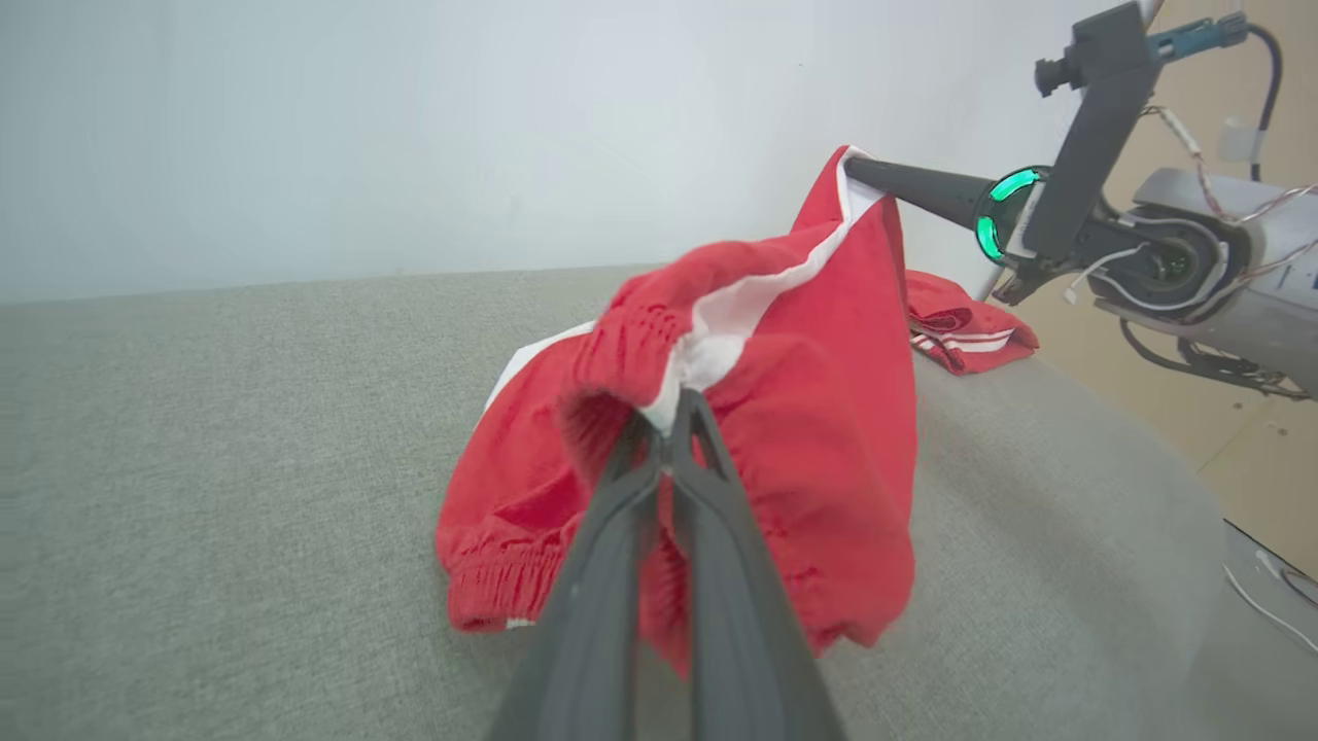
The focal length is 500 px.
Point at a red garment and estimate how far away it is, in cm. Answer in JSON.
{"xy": [968, 332], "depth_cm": 45.4}
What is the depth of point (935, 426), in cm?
38.5
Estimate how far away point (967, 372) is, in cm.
47.9
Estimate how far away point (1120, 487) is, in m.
0.401
